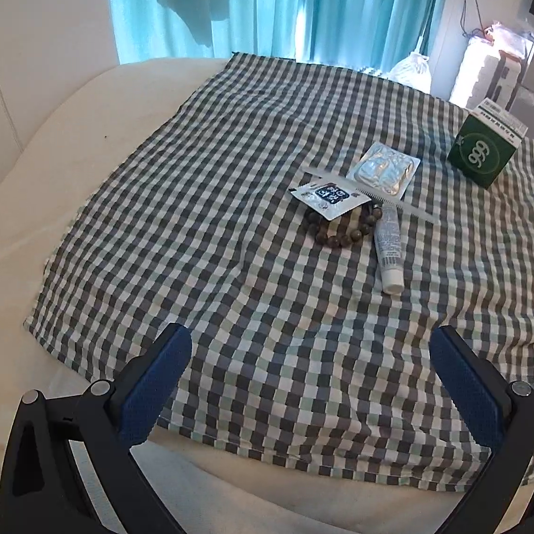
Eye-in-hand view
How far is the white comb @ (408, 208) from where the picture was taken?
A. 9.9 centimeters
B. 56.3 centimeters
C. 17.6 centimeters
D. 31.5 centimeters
D
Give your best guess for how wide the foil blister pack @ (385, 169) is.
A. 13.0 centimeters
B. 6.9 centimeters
B
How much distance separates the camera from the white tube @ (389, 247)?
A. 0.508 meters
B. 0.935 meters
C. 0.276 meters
C
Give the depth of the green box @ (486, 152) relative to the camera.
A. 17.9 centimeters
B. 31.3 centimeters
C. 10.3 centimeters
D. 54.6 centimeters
B
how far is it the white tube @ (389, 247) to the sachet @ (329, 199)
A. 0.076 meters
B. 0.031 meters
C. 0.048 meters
A
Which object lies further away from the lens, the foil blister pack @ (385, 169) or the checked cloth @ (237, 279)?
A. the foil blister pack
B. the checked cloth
A
